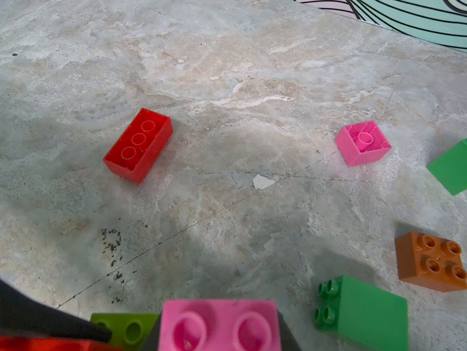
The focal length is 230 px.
If a laser pointer held at the red lego brick at 129,159 put its dot on the pink brick at 220,343, in which direction across the image was it shining, left or right?
Answer: right
Keeping the pink brick at 220,343 visible while masking the red lego brick at 129,159, from which side of the image should a card slide in: right or left?
Answer: left
